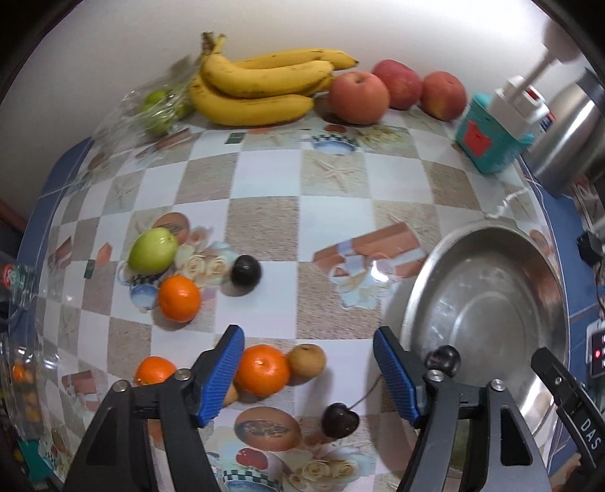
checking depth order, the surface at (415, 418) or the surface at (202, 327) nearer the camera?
From the camera's viewpoint, the closer of the surface at (415, 418) and the surface at (202, 327) is the surface at (415, 418).

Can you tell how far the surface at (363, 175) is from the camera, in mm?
The picture puts the surface at (363, 175) at a depth of 215 mm.

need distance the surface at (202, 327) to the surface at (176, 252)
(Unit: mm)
Measured in 3D, the distance from the surface at (202, 327) to the surface at (176, 252) is 77 mm.

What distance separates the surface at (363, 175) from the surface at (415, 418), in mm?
The distance from the surface at (363, 175) to the surface at (415, 418) is 211 mm.

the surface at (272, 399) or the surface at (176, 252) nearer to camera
In the depth comparison of the surface at (272, 399) and the surface at (176, 252), the closer one is the surface at (272, 399).

